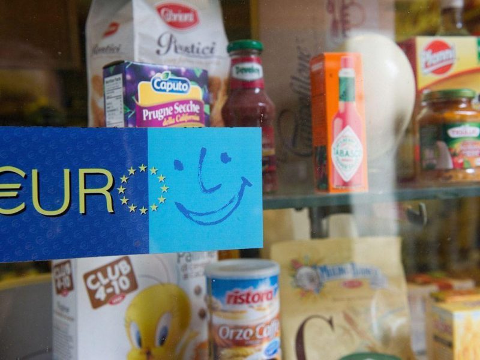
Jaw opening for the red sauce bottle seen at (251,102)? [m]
0.053 meters
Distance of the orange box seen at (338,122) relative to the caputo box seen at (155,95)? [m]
0.208 meters
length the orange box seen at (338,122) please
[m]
0.152 meters
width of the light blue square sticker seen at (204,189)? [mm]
90 millimeters
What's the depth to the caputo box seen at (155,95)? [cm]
73.9 centimeters
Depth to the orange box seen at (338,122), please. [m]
0.821 meters
